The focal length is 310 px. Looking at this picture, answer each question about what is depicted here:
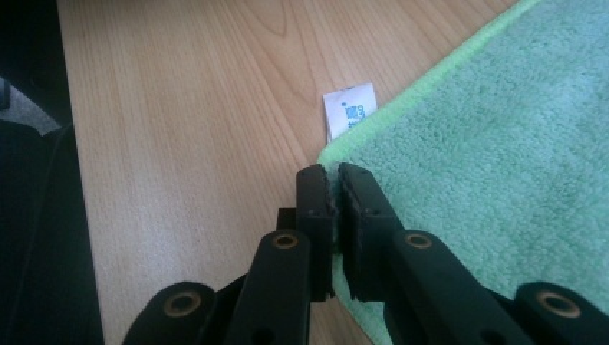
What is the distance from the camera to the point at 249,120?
0.131 m

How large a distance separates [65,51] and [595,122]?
0.719ft

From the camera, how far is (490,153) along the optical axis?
9.7cm

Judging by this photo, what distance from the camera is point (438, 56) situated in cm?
13.5

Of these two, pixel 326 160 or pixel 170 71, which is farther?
pixel 170 71

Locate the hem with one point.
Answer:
[332, 189]

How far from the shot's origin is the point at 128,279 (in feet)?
0.371

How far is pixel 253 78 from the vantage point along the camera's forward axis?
0.138 meters

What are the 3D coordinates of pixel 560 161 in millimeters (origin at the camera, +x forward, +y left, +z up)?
(94, -78, 3)

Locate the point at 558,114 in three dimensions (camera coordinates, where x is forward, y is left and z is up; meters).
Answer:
(0.098, -0.081, 0.018)

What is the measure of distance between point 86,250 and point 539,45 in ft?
0.616

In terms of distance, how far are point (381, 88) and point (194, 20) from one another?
0.317 feet

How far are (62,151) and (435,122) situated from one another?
16.4 centimetres

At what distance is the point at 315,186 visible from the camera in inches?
3.47

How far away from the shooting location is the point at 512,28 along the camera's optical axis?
0.408 feet

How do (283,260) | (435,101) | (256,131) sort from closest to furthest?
(283,260) → (435,101) → (256,131)

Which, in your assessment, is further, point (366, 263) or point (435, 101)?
point (435, 101)

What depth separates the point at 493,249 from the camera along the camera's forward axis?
88 millimetres
